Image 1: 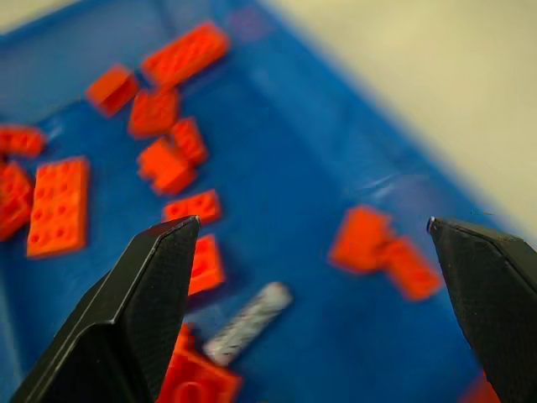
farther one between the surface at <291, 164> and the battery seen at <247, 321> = the surface at <291, 164>
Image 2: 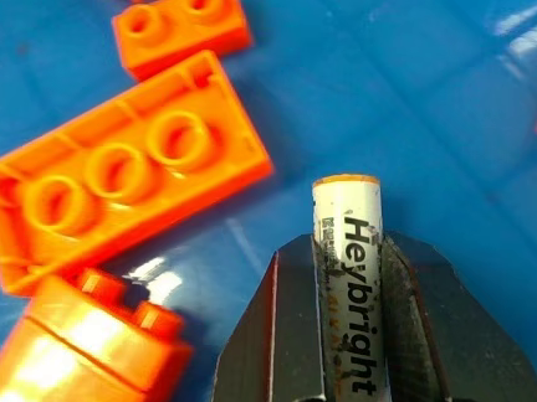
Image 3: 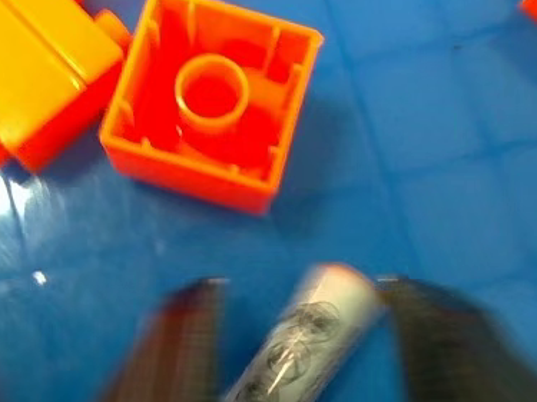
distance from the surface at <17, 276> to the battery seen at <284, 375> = 5.9 cm
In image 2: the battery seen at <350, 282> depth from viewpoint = 9.1 cm
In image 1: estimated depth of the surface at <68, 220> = 19.8 cm
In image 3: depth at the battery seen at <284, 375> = 10.5 cm
